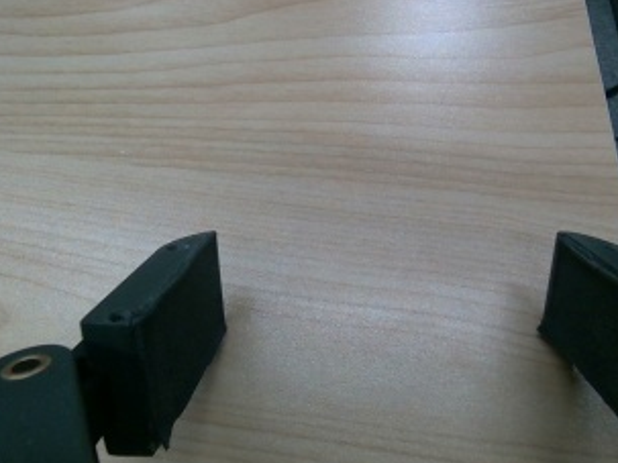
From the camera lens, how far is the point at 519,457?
3.42 inches

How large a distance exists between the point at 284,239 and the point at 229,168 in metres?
0.03

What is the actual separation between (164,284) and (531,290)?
0.08m

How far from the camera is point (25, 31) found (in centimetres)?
16.4

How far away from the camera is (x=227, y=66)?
149mm

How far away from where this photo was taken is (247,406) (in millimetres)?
97

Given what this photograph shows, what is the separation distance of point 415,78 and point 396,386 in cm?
9.6

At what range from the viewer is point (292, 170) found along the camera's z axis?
12.6 cm

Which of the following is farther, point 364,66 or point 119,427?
point 364,66

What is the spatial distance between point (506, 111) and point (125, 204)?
4.50 inches

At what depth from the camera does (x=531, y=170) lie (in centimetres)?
12.0

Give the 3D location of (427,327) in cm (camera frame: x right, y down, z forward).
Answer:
(2.8, 2.2, 10.1)

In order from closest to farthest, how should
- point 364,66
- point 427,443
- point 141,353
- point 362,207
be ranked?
point 141,353
point 427,443
point 362,207
point 364,66

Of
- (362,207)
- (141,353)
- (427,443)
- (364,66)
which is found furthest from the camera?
(364,66)

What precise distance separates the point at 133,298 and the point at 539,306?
0.09 m

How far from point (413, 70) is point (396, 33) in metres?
0.02

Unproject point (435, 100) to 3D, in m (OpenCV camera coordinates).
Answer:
(0.040, -0.041, 0.135)

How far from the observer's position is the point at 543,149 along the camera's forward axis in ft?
0.41

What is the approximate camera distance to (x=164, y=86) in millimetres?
146

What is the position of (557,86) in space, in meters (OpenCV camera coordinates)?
(0.080, -0.046, 0.135)

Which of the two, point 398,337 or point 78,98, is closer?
point 398,337

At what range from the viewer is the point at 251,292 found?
0.11 meters

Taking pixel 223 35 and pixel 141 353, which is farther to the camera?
pixel 223 35
